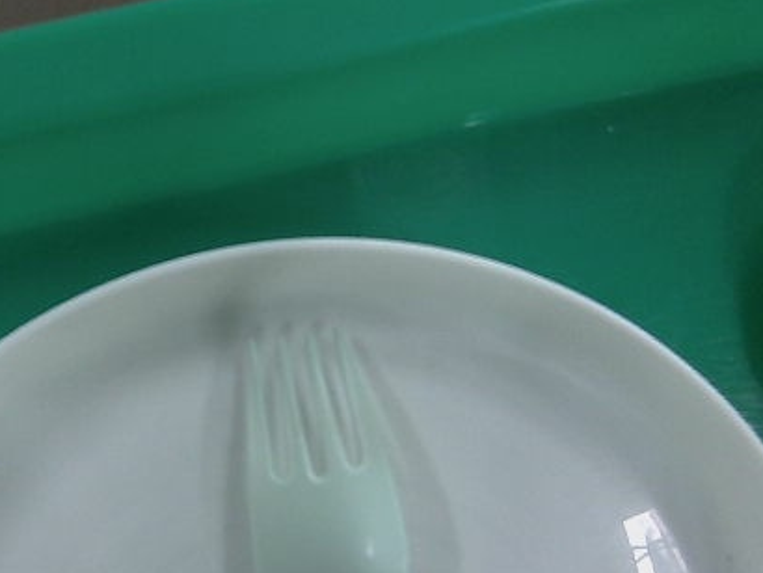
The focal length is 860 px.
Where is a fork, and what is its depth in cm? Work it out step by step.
Location: (326, 514)
Edges: (255, 571), (406, 549)
Apparent size = sqrt((406 - 255)^2 + (571 - 549)^2) = 153 px
True size: about 2.6 cm
Depth = focal length * true size / apparent size = 860 * 2.6 / 153 = 14.6 cm
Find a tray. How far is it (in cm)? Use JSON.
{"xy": [607, 101], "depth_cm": 16.0}
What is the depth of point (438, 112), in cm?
15.1
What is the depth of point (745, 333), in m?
0.17
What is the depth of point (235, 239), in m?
0.16
